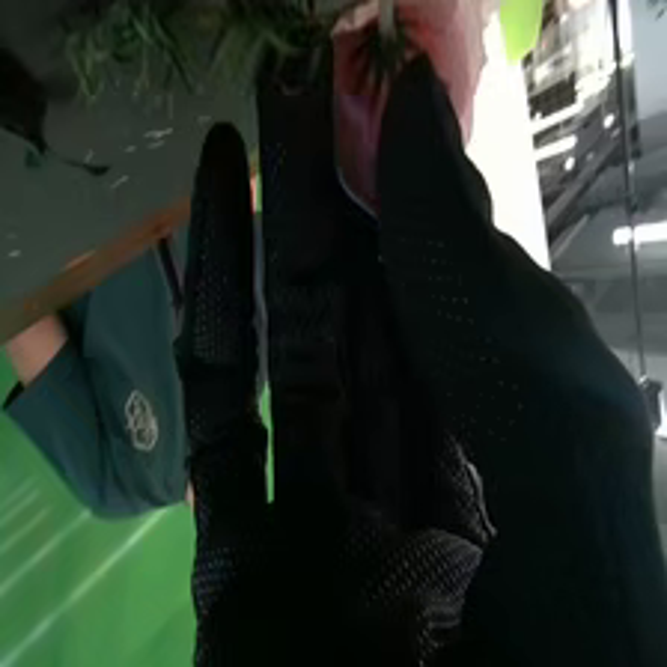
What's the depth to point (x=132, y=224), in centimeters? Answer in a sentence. Point (x=132, y=224) lies at roughly 23.1 cm from the camera.
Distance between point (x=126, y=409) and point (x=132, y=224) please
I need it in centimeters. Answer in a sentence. The Euclidean distance from point (x=126, y=409) to point (x=132, y=224) measures 57.1 cm.
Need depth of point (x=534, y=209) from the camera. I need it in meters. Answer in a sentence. The distance from the camera to point (x=534, y=209) is 2.628 m.
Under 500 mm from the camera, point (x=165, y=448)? no
